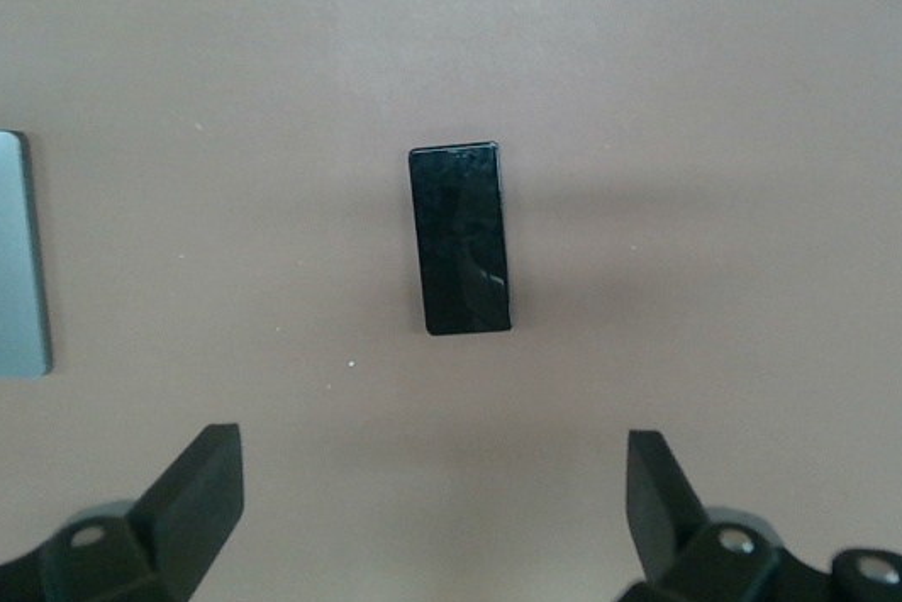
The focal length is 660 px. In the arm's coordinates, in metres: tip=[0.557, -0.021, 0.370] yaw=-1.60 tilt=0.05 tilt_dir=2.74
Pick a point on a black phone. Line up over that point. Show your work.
Black phone: at (455, 177)
Going straight down, the gripper lands at: (473, 207)
Error right in the picture ≈ -0.015 m
Error up in the picture ≈ 0.025 m
Picture right, in the arm's axes = (cos(yaw), sin(yaw)) = (cos(-1.60), sin(-1.60)) = (-0.029, -1.000)
Picture up, in the arm's axes = (-sin(yaw), cos(yaw)) = (1.000, -0.029)
Move = error right × picture right + error up × picture up = -0.015 × (-0.029, -1.000) + 0.025 × (1.000, -0.029) = (0.025, 0.014) m
Target = tip + move = (0.557, -0.021) + (0.025, 0.014) = (0.582, -0.007) m
Distance to move = √(0.025² + 0.014²) = 0.029 m
Lined up before moving (within 0.02 m)? 0.029 ≥ 0.02, so no
